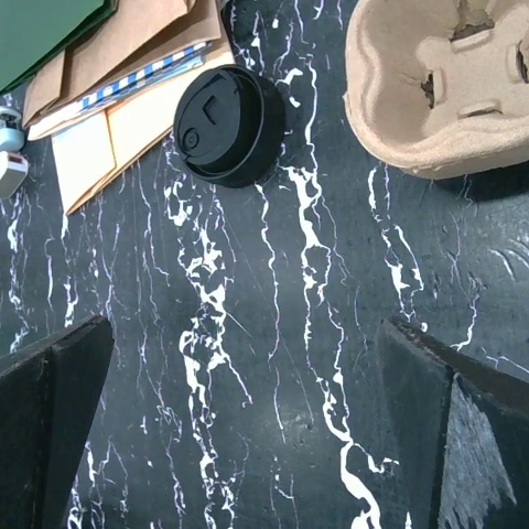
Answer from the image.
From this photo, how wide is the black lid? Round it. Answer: About 3 inches across.
